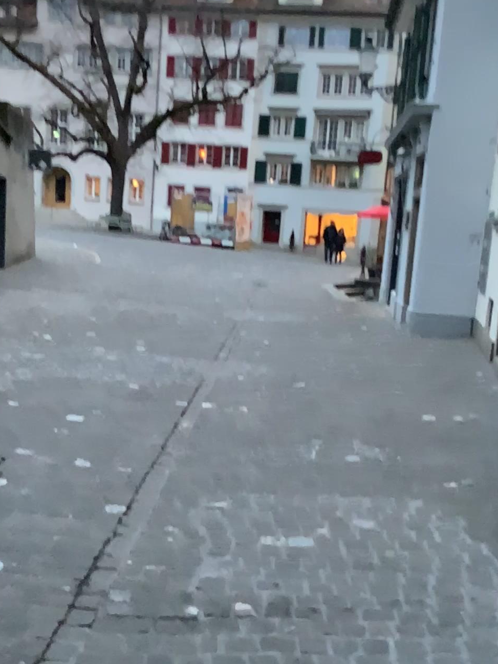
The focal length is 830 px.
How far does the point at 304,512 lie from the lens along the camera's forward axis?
12.0 ft

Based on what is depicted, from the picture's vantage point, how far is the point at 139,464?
13.9 ft

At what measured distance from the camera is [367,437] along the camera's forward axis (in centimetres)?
475

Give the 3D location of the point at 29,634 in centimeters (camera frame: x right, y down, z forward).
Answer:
(-67, 92, 253)

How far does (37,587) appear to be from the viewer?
2.84 metres

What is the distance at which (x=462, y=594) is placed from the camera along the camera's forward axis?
2861mm

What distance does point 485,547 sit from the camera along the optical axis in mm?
3290

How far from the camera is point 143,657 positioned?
2.42 meters

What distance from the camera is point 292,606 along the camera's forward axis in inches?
109

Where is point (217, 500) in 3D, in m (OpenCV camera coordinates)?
(-0.14, 0.77, 3.79)

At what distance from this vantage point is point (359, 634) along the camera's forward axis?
2.58m
